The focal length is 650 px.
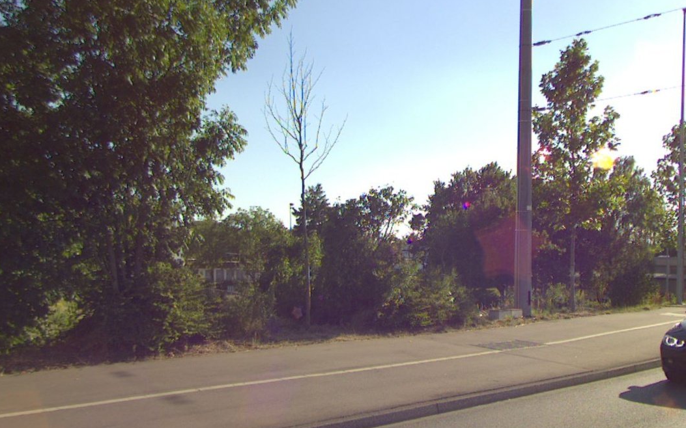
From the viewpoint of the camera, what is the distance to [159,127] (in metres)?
9.83

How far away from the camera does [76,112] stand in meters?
9.06

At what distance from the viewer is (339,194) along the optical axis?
14.3 meters

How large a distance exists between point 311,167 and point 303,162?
20cm

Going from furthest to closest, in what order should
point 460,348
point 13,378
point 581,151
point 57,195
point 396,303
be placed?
point 581,151 → point 396,303 → point 460,348 → point 57,195 → point 13,378

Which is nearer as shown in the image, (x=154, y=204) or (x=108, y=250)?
(x=108, y=250)

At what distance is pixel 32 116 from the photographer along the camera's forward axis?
11.2 meters

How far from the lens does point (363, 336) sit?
12236 millimetres

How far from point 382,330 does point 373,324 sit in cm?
38

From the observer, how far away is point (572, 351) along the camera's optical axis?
1126 centimetres

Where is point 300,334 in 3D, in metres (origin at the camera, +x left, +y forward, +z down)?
(0.80, 12.00, 2.18)

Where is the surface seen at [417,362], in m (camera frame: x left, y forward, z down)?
(-1.12, 9.56, 2.15)

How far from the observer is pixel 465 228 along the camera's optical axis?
65.5 meters

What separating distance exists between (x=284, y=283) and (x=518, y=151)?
833 centimetres

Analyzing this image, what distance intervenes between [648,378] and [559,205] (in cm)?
1275

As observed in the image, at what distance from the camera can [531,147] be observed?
18529 millimetres

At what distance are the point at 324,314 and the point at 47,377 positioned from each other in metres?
6.67

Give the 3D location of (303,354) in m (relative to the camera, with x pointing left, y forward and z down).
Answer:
(0.62, 10.01, 2.12)

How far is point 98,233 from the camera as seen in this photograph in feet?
32.5

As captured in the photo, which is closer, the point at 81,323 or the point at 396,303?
the point at 81,323

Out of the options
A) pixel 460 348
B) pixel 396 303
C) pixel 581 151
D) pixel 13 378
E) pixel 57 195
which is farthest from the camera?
pixel 581 151

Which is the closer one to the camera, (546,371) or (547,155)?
(546,371)

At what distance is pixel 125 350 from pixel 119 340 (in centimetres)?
24
